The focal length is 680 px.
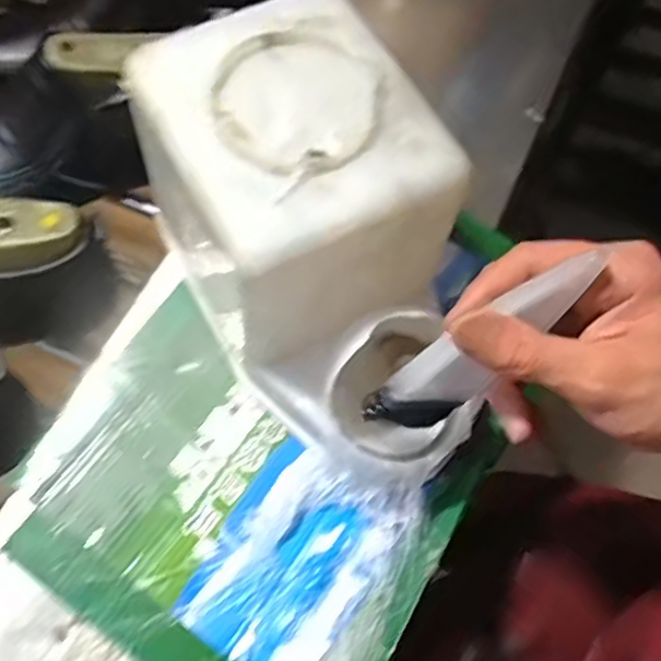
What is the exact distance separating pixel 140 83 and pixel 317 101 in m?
0.090

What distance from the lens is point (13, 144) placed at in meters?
0.509

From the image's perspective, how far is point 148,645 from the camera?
383 mm

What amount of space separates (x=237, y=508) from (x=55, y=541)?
110 millimetres

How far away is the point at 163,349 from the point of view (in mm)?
452

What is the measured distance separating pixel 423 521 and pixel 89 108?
1.199 ft

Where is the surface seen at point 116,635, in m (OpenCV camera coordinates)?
(-0.124, 0.176, 0.386)

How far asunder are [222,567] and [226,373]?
12.2 centimetres

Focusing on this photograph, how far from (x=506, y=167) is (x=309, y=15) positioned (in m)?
0.251

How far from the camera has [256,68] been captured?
13.62 inches

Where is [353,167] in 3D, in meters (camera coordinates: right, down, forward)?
(0.011, -0.076, 0.321)

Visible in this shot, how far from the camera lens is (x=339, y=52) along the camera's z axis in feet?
1.144

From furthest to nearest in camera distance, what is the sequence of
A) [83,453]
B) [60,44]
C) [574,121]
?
[574,121], [60,44], [83,453]

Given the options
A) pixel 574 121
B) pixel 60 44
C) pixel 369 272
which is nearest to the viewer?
pixel 369 272

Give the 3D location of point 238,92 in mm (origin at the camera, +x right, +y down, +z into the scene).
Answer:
(-46, -118, 339)

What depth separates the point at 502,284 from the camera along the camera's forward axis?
312 mm

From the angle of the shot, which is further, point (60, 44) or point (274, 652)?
point (60, 44)

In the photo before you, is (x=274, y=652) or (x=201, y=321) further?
(x=201, y=321)

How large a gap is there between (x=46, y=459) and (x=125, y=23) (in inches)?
13.90

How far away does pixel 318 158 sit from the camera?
12.70 inches

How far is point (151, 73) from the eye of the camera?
34.0 centimetres

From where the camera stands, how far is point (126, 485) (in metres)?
0.417

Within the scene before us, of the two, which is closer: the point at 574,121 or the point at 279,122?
the point at 279,122
